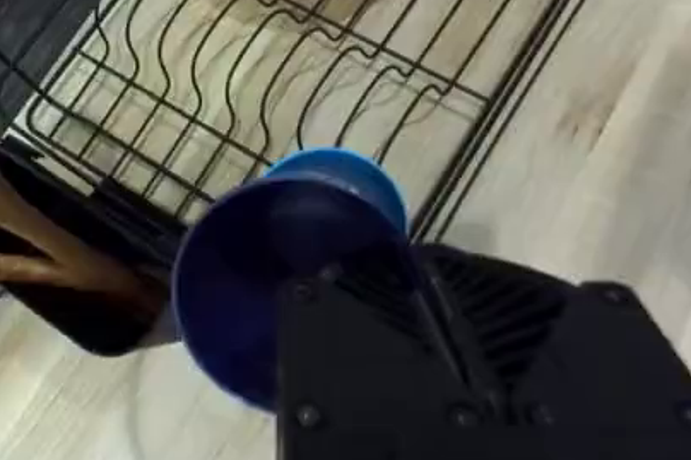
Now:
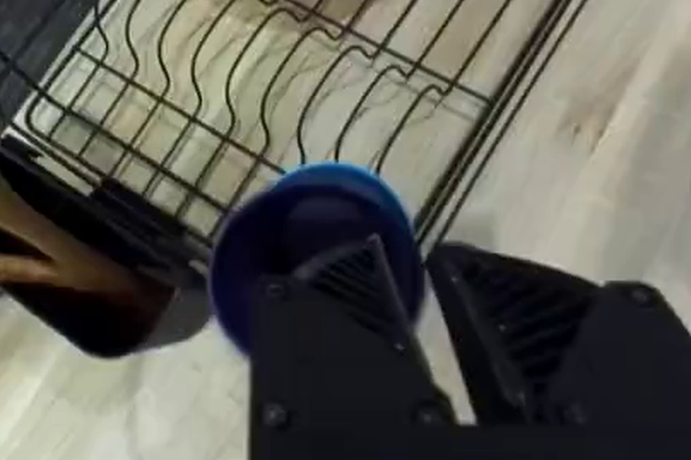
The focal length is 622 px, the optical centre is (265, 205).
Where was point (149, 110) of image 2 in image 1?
[150, 111]
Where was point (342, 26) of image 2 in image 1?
[342, 27]
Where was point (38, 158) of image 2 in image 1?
[39, 158]
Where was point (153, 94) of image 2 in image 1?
[153, 95]
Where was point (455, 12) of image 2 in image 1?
[454, 12]
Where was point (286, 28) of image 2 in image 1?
[286, 28]
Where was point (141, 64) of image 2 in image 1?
[141, 65]
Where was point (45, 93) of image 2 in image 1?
[46, 94]
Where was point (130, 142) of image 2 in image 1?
[131, 143]
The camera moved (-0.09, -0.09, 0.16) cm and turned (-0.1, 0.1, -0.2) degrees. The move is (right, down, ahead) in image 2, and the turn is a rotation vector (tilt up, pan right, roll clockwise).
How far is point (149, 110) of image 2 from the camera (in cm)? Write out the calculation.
In image 1: (150, 111)
Lens distortion: small
Without the rotation = (150, 111) rotated by (0.1, -0.1, 0.2) degrees = (149, 109)
Disparity in y = 109 − 110 = -1 px, too small to triangulate
Depth ≈ 44.5 cm
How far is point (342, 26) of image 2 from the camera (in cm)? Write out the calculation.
In image 1: (342, 27)
Lens distortion: small
Without the rotation = (342, 27) rotated by (0.1, -0.1, 0.2) degrees = (342, 26)
Disparity in x = 342 − 342 = 0 px, too small to triangulate
Depth ≈ 43.9 cm
